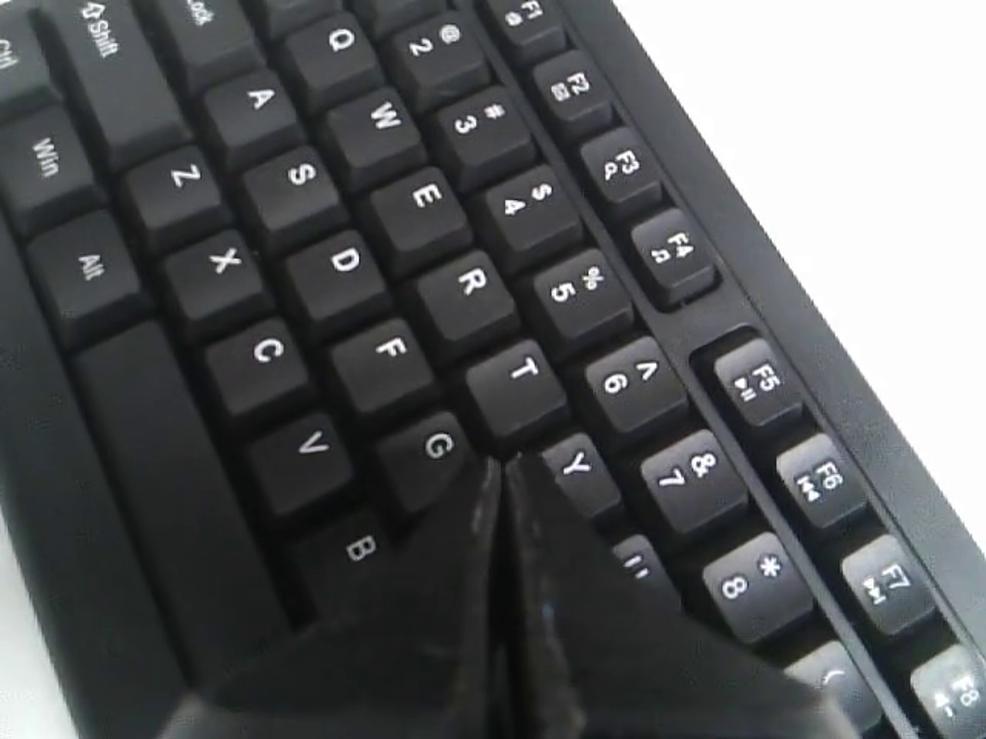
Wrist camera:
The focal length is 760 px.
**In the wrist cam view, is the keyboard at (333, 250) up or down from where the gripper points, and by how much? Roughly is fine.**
Roughly 4 centimetres up.

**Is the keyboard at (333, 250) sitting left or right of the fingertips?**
left

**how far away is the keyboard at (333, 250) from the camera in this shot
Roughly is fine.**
The keyboard at (333, 250) sits about 14 centimetres away.

